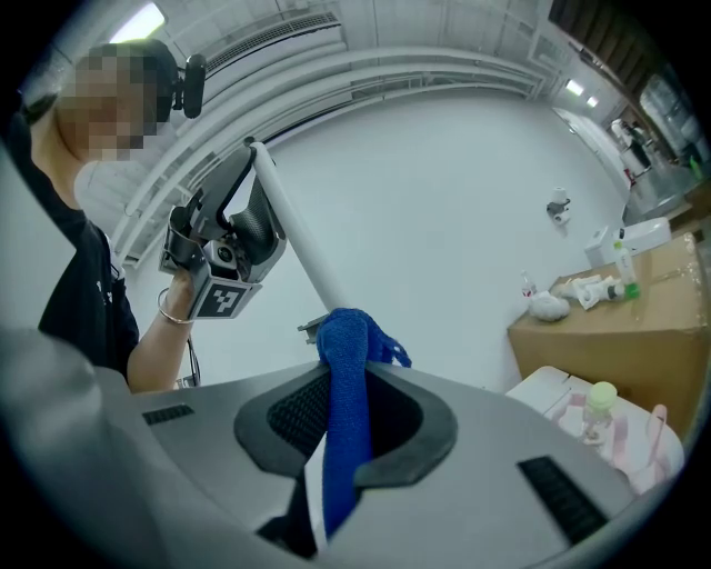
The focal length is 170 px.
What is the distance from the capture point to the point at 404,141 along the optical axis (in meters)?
0.983

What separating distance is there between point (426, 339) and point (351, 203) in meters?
0.825

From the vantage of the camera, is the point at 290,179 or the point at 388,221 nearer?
the point at 388,221

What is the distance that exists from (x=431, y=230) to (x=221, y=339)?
141.0 centimetres

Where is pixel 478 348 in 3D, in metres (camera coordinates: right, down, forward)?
(0.601, 0.324, 0.658)

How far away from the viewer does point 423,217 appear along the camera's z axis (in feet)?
2.757

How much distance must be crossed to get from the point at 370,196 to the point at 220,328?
1.253 m

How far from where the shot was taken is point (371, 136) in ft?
3.415

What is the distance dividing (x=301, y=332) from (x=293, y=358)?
0.142m

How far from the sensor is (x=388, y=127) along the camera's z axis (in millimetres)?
1043

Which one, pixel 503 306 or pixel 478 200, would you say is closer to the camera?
pixel 503 306

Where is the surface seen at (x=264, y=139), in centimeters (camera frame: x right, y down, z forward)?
(-75.4, -122.2, 109.9)

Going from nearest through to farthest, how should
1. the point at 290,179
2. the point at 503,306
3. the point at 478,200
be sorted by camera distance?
the point at 503,306
the point at 478,200
the point at 290,179

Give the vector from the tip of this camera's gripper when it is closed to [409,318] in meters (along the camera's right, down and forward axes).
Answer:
(0.272, 0.123, 0.639)

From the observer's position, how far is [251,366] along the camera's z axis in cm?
81.6

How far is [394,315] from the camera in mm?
760

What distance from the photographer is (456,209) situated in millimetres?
819

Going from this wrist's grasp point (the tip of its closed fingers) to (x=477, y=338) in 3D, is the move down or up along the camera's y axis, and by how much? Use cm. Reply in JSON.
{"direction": "down", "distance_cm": 22.3}

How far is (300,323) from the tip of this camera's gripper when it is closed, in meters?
0.779

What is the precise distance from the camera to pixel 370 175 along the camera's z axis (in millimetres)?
955

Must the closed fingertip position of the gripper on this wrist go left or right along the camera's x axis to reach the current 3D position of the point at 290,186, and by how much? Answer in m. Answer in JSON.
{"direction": "left", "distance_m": 0.422}

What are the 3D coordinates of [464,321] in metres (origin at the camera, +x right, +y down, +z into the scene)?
(0.534, 0.195, 0.697)

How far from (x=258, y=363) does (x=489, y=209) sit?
5.262ft

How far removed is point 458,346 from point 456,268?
37.6cm

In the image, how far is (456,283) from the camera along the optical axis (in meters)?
0.740

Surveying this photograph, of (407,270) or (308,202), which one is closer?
(407,270)

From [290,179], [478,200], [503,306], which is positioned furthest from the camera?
[290,179]
